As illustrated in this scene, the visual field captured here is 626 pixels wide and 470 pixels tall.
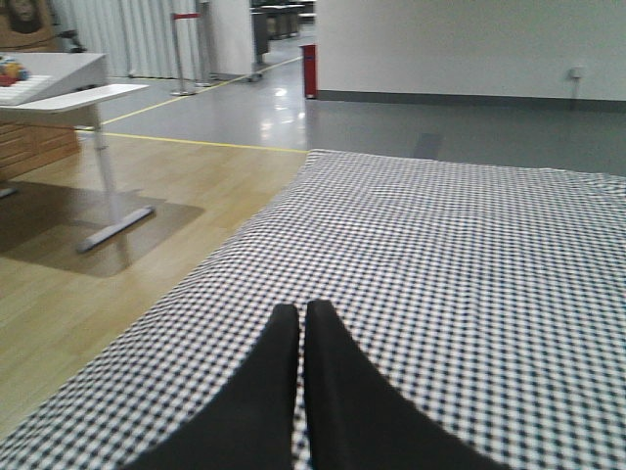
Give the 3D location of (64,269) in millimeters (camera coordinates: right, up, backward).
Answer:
(-1046, -236, -2169)

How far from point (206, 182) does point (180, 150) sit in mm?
769

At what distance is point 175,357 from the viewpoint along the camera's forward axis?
78.9 centimetres

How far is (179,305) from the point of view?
94.5 cm

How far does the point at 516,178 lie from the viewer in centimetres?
144.9

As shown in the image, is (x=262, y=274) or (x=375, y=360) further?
(x=262, y=274)

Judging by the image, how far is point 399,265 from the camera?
1.009 metres

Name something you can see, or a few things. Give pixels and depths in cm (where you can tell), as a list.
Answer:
- white-topped desk (80, 99): 209.3 cm
- bed (440, 256): 104.1 cm
- red post (308, 70)

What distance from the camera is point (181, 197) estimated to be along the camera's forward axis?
2816 millimetres

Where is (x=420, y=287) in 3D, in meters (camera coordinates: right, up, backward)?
(0.229, -0.136, -0.932)

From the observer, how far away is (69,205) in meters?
2.832

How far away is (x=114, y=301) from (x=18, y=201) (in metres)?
1.467

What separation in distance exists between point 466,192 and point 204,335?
0.864 meters

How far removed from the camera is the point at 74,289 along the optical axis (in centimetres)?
201.6

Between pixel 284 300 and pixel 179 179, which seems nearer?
pixel 284 300

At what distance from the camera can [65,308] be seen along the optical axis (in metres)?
1.892

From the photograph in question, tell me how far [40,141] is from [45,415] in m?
3.121

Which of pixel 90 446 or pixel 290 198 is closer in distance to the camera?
pixel 90 446
